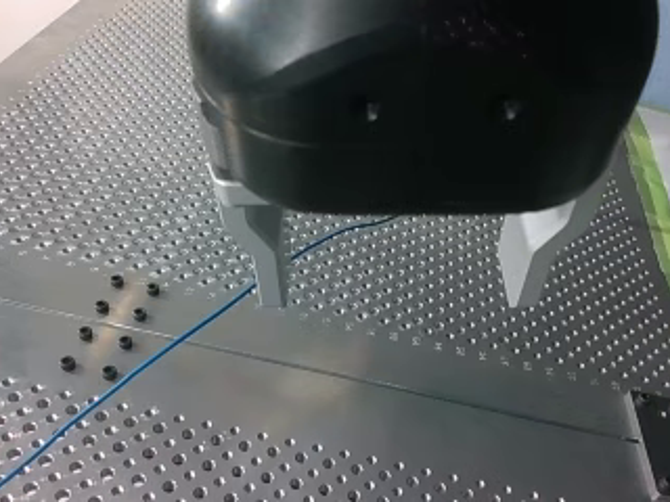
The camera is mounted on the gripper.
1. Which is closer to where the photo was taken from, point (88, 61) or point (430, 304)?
Point (430, 304).
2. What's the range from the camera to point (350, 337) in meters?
~0.535 m.
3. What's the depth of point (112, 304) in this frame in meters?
~0.515 m.
